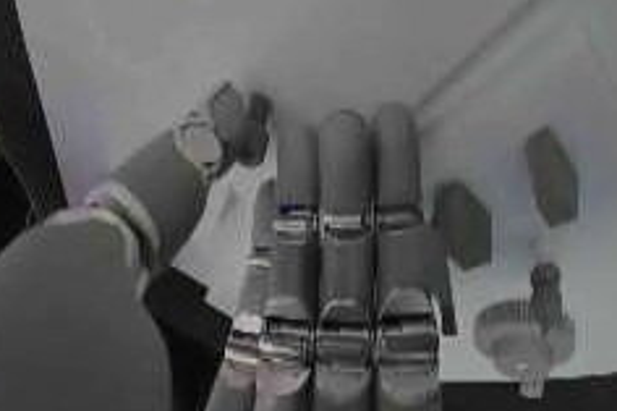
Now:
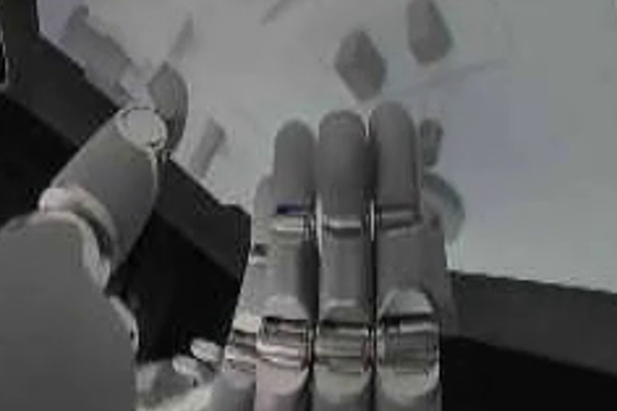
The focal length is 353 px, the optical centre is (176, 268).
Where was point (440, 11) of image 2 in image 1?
[565, 149]
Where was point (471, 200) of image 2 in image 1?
[583, 321]
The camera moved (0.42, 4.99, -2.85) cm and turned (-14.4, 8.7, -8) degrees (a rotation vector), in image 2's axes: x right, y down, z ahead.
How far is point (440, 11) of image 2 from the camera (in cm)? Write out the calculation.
Same point in image 1: (565, 149)
Lens distortion: too large to triangulate
Depth ≈ 10.1 cm
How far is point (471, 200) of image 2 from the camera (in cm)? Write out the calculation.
Same point in image 1: (583, 321)
Lens distortion: too large to triangulate
Depth ≈ 16.4 cm
